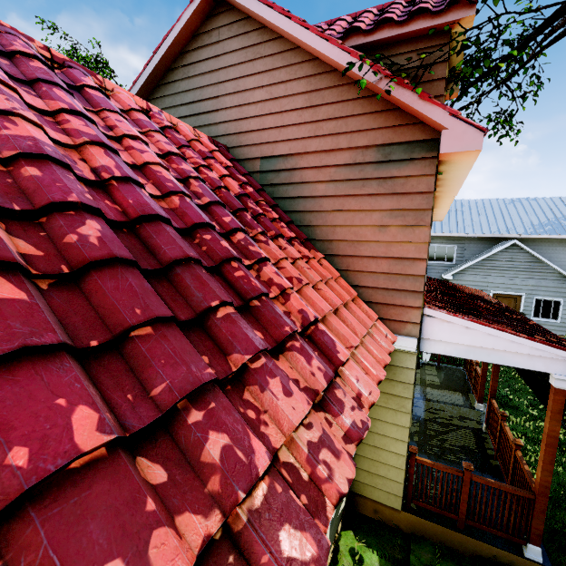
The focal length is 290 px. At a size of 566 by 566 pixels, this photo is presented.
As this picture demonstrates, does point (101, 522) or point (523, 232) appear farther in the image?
point (523, 232)

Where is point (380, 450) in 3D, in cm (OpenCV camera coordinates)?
(167, 288, 497)

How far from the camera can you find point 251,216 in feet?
13.1

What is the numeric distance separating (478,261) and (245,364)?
2088 centimetres

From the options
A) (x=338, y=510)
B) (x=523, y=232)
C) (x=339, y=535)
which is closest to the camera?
(x=338, y=510)

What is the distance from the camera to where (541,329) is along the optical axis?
4959 millimetres

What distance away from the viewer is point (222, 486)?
118 centimetres

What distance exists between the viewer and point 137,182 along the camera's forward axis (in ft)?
7.73

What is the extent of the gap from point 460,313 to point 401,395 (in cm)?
161

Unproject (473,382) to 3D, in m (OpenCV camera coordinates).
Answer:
(6.04, 3.16, 9.18)

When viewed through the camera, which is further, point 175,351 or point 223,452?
point 175,351

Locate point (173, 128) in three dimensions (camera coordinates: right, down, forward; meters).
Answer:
(-1.55, -2.19, 4.13)

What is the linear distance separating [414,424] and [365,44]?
27.1 ft

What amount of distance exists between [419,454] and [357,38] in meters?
8.13

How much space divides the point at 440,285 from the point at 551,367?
5227 mm

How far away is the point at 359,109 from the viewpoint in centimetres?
464

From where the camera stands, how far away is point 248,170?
5624 mm

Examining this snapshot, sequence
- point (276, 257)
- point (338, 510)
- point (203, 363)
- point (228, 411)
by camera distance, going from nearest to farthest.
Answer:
point (228, 411) < point (203, 363) < point (276, 257) < point (338, 510)

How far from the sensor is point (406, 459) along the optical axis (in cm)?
481

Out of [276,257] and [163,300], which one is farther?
[276,257]

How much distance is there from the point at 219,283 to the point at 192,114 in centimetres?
533

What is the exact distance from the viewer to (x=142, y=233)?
2.03m

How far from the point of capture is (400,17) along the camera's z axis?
4.65m
